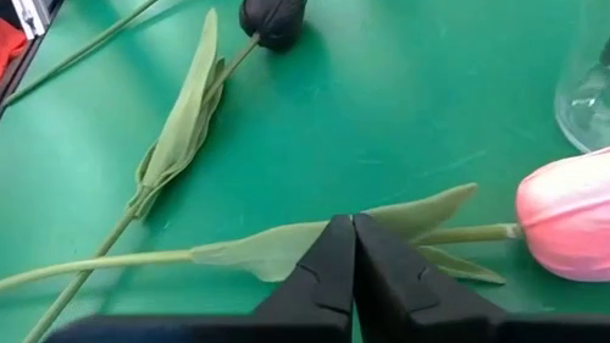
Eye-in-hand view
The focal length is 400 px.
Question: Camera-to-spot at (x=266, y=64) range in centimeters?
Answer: 21.9 centimetres

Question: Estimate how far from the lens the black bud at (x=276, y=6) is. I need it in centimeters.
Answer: 20.4 centimetres

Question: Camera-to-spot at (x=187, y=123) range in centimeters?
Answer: 18.4 centimetres

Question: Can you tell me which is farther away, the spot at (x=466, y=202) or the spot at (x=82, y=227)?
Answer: the spot at (x=82, y=227)

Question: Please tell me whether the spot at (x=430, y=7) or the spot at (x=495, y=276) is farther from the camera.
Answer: the spot at (x=430, y=7)

